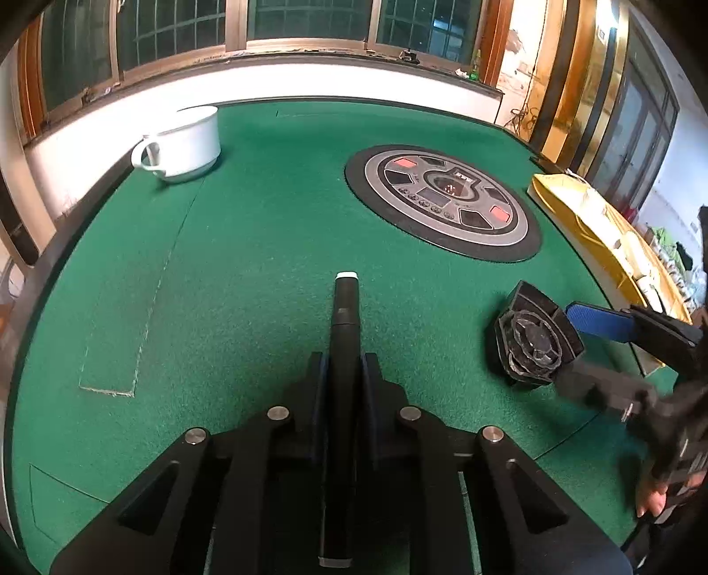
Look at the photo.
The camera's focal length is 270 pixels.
| spatial distance the green table at 243,266 to the round grey control panel at 443,204 | 18 cm |
| depth at the green table at 243,266 | 17 cm |
| the round grey control panel at 443,204 z distance from camera | 23 cm |
| d(the slim black stick at 346,310, the spot at 367,245) | 7 cm |
| the slim black stick at 346,310 or the white cup at 181,146 in front | The slim black stick |
